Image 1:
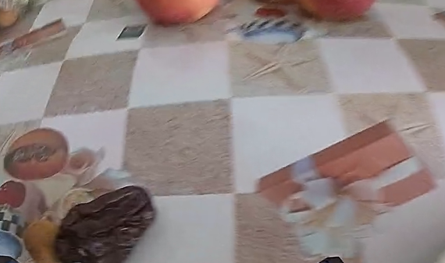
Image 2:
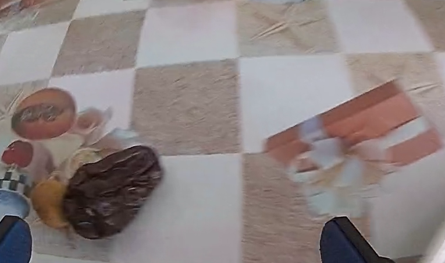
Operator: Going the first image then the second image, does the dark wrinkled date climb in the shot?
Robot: Yes
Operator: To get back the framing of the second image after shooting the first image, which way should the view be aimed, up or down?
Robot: Down
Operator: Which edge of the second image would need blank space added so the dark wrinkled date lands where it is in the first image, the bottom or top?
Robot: Top
